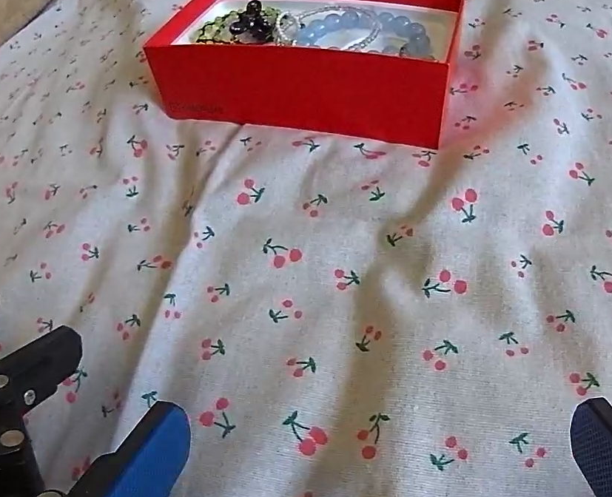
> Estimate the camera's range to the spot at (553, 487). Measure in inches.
5.1
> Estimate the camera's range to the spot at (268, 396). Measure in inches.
6.8
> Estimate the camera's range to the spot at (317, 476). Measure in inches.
6.0
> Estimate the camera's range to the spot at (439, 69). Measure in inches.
7.8
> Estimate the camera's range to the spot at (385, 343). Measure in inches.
7.0
